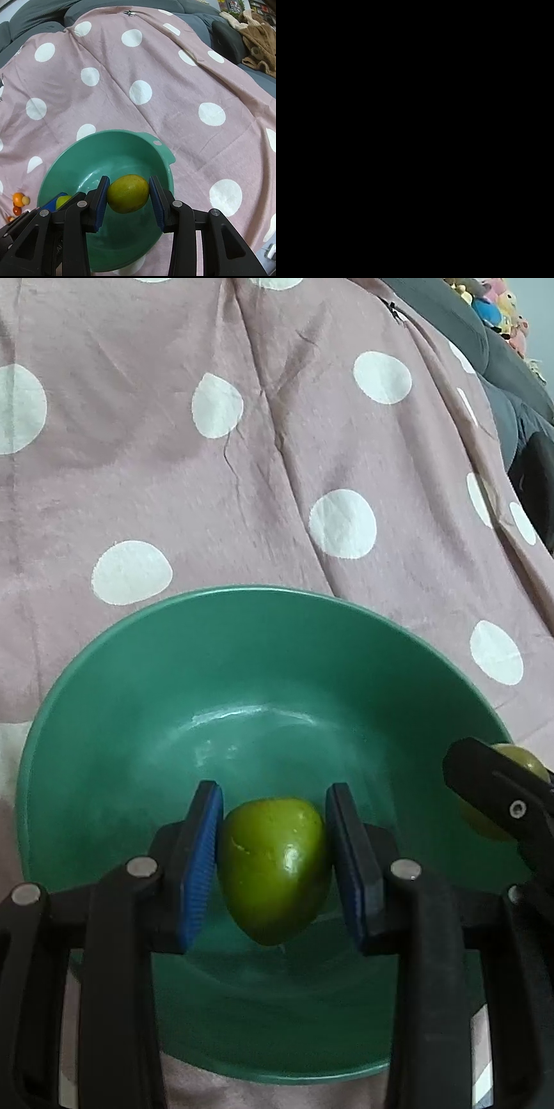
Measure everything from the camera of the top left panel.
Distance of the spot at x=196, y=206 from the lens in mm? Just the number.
179

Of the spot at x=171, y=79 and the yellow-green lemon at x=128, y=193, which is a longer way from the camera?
spot at x=171, y=79

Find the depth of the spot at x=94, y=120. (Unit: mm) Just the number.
369

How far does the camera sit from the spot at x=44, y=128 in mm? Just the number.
320

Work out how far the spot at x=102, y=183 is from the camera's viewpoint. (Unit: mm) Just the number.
102

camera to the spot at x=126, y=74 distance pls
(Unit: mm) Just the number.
343

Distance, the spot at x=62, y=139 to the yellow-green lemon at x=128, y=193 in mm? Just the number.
340

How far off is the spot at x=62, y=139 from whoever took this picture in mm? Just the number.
351

